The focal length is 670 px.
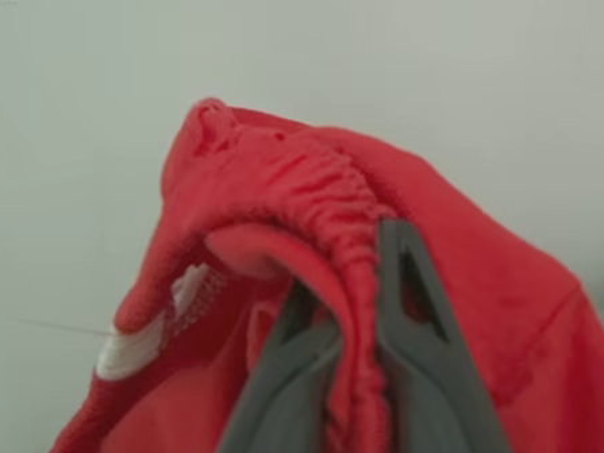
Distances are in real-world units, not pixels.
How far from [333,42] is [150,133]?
123mm

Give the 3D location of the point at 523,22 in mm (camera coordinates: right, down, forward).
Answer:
(154, -142, 439)

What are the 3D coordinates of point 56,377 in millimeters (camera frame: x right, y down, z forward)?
(-160, 98, 444)

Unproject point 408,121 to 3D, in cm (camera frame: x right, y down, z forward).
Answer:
(7.2, -7.3, 44.5)

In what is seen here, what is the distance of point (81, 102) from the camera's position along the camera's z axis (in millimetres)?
367

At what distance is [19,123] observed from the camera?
0.36m

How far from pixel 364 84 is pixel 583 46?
7.07 inches

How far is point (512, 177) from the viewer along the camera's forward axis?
1.645ft

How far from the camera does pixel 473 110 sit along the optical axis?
1.508 ft

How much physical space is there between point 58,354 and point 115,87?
0.18 m

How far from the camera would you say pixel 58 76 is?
358 mm

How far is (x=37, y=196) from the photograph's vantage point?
0.38 m

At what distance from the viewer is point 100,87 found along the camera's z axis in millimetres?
367

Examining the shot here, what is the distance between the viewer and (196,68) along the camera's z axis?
38.0 centimetres

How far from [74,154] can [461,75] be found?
255mm

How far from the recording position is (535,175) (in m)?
0.51
